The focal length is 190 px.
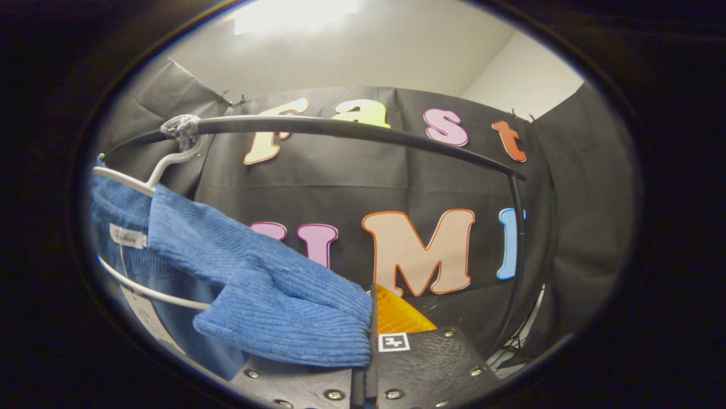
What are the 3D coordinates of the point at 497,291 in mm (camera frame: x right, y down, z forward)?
(490, 341, 459)

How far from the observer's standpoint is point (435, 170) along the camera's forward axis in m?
0.555

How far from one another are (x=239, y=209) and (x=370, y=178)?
46.3 cm

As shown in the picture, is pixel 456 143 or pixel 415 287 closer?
pixel 415 287

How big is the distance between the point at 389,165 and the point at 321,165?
21.3 cm

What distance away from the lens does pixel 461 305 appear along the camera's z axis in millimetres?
455

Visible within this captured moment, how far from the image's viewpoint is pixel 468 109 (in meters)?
0.678

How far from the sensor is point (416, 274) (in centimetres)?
47.0

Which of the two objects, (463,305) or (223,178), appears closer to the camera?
(463,305)

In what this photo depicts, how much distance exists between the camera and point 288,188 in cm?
52.6

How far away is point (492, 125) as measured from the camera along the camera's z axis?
653 millimetres

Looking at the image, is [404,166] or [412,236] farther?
[404,166]

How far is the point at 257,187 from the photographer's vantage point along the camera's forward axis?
0.533m

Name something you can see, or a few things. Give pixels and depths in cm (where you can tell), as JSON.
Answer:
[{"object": "rail", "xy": [352, 130], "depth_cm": 15.1}, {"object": "hanger", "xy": [148, 182]}]

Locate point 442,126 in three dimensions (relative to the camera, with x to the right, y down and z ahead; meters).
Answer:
(0.325, -0.388, 0.630)

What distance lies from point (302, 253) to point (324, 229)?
0.110 meters

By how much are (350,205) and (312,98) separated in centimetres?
60.9

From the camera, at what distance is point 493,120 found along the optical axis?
66.5 cm
